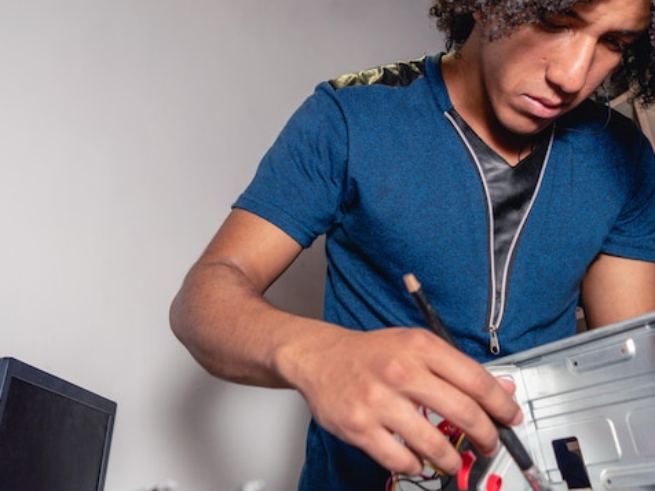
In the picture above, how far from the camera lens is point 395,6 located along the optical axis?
7.73ft

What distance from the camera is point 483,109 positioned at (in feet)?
3.22

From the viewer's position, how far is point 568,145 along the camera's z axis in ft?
3.36

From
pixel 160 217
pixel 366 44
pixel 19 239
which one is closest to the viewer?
pixel 19 239

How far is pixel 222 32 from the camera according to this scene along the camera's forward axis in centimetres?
184

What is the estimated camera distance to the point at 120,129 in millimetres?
1526

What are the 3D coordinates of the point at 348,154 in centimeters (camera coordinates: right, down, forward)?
(3, -12, 90)

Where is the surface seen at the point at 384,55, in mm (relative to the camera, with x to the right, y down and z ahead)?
(183, -607, 2221)

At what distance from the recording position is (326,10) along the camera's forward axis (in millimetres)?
2145

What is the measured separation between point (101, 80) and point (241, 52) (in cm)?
44

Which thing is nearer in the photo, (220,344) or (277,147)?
(220,344)

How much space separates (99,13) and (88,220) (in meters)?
0.53

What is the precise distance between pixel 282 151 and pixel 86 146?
2.36 feet

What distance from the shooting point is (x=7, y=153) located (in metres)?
1.32

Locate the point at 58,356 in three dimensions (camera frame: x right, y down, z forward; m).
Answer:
(-0.49, 0.20, 1.27)

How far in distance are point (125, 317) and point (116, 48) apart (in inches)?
25.1

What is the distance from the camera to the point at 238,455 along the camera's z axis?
4.71ft

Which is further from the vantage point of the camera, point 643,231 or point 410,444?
point 643,231

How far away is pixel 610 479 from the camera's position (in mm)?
584

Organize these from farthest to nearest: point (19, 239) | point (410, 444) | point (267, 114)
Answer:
point (267, 114) → point (19, 239) → point (410, 444)

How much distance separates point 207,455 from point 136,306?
1.10ft

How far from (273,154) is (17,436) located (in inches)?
20.7
